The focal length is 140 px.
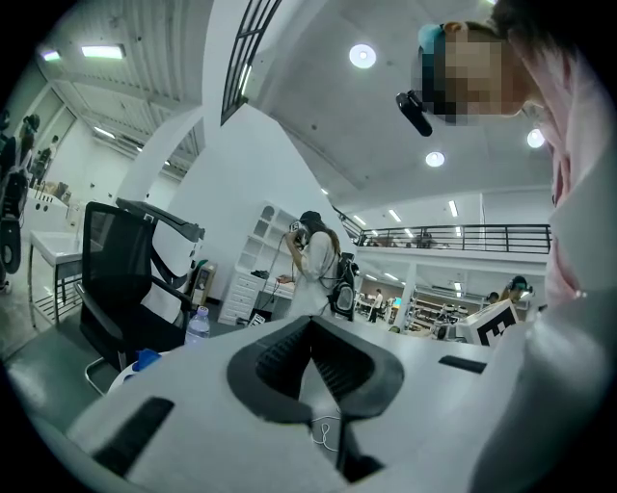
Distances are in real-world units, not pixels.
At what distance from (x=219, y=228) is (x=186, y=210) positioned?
58.3cm

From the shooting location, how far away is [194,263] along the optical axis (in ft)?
5.127

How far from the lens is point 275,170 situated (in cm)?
245.2

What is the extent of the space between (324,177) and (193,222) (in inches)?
250.39

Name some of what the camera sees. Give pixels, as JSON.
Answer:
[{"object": "blue cup", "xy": [145, 359]}]

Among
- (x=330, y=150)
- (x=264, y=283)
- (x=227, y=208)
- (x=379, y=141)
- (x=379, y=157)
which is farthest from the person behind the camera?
(x=330, y=150)

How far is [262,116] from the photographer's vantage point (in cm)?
226.2

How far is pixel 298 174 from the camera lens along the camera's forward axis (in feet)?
8.852

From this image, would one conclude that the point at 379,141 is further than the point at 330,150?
No

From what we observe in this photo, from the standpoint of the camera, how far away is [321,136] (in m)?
4.835

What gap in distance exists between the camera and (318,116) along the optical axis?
4.057 metres

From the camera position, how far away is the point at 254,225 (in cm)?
211.4

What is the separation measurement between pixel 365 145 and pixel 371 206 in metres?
2.864

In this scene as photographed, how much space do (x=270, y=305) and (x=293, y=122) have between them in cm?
616.3

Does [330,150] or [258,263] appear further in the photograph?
[330,150]

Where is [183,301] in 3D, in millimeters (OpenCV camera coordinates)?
(-730, 337, 670)

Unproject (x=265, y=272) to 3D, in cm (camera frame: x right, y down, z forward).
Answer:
(-58.8, 38.0, 197.3)

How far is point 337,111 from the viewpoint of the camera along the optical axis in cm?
363.1
